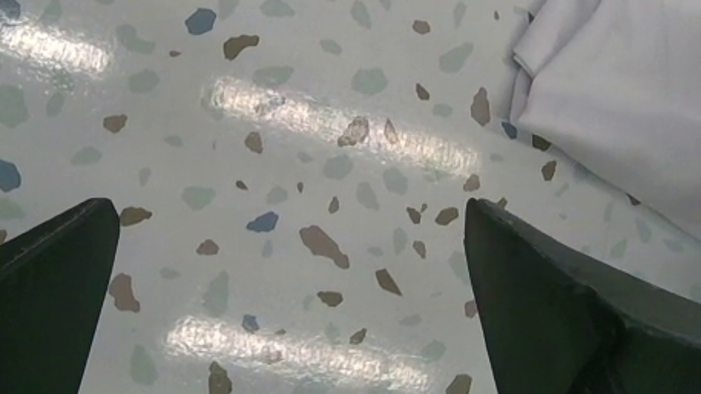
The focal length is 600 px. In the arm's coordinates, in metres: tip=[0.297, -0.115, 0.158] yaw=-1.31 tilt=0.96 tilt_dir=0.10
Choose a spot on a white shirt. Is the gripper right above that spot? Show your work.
White shirt: pixel (687, 34)
Going straight down, the gripper lands at: (230, 193)
Error right in the image ≈ 0.278 m
Error up in the image ≈ 0.097 m
Image right, in the arm's axes = (cos(yaw), sin(yaw)) = (cos(-1.31), sin(-1.31)) = (0.258, -0.966)
Image up, in the arm's axes = (-sin(yaw), cos(yaw)) = (0.966, 0.258)
Move = error right * image right + error up * image up = 0.278 * (0.258, -0.966) + 0.097 * (0.966, 0.258) = (0.165, -0.244) m
Goal = tip + move = (0.297, -0.115) + (0.165, -0.244) = (0.462, -0.359) m
Distance to move = sqrt(0.165^2 + (-0.244)^2) = 0.295 m
Lined up (within 0.02 m)? 0.295 >= 0.02, so no
